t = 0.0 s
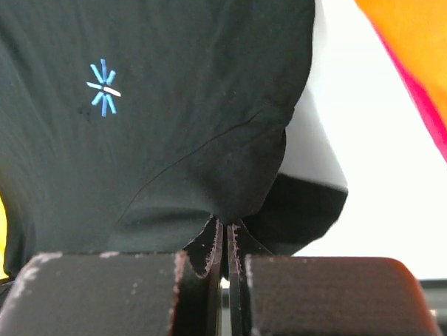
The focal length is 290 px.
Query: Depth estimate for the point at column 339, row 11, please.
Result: Approximately 17.1 centimeters.
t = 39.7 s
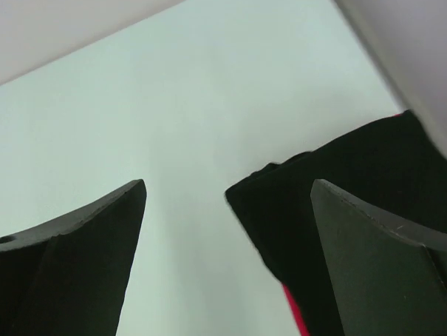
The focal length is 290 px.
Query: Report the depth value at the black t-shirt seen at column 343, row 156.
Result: Approximately 37.4 centimeters.
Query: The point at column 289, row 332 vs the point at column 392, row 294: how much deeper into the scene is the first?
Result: Approximately 27.0 centimeters.
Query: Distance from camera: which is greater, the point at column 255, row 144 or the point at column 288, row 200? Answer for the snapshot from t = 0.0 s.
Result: The point at column 288, row 200.
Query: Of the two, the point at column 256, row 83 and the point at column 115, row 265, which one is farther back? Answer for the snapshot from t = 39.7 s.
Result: The point at column 256, row 83.
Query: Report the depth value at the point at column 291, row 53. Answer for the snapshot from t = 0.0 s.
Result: Approximately 18.8 centimeters.
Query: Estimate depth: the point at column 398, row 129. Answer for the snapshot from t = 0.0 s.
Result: Approximately 18.6 centimeters.
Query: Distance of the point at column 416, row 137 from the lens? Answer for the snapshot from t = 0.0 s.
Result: Approximately 18.3 centimeters.
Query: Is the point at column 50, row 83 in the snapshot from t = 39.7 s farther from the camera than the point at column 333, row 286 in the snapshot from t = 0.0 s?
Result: Yes.
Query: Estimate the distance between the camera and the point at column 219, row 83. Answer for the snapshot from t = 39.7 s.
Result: Approximately 51.5 centimeters.
